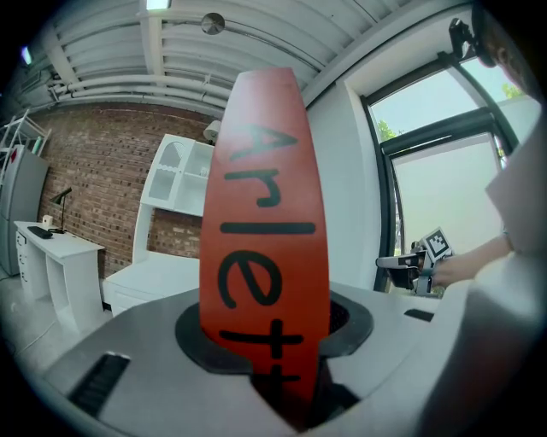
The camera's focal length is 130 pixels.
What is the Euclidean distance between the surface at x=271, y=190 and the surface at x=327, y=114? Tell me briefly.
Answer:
About 139.5 cm, straight-line.
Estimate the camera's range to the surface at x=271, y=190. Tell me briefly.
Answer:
About 6.2 cm from the camera.
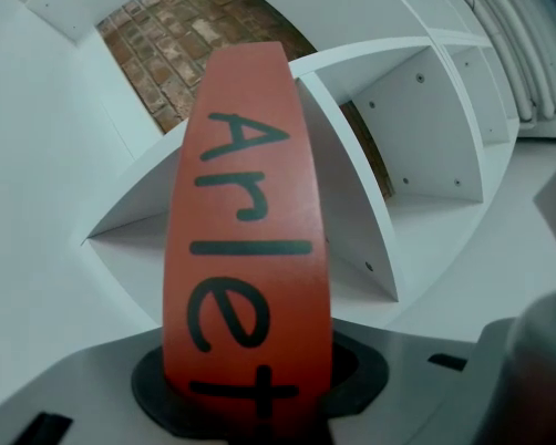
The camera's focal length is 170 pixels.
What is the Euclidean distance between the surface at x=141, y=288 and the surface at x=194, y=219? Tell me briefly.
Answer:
About 12.3 cm, straight-line.
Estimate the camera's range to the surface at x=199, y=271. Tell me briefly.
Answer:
About 7.4 cm from the camera.
